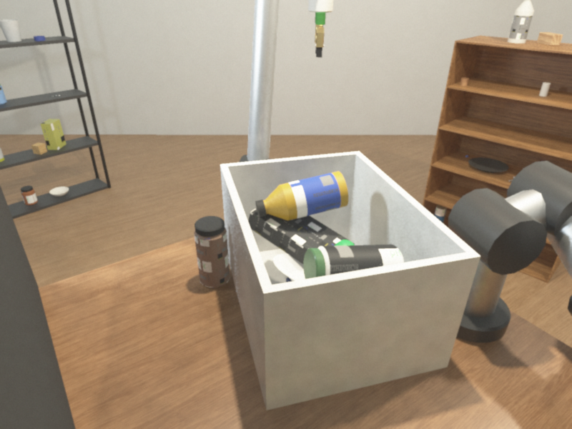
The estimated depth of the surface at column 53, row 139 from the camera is 2.333 m.
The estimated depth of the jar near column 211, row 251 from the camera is 0.778 m.
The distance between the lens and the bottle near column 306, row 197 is 0.730 m.
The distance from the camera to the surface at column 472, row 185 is 2.205 m.
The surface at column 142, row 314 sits 0.763 m from the camera.
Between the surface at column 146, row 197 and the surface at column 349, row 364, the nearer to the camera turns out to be the surface at column 349, row 364.
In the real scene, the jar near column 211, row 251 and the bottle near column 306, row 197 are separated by 0.208 m, point to point.
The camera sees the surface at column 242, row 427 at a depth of 0.572 m.
